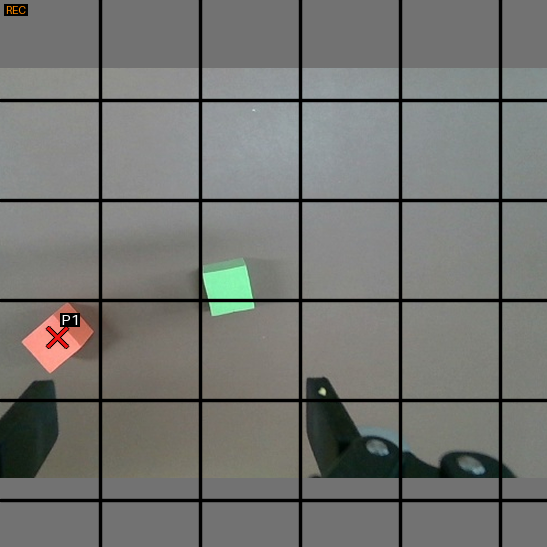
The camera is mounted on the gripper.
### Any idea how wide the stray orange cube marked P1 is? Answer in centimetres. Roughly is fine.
About 6 cm.

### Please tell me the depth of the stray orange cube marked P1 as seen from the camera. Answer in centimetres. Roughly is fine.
About 58 cm.

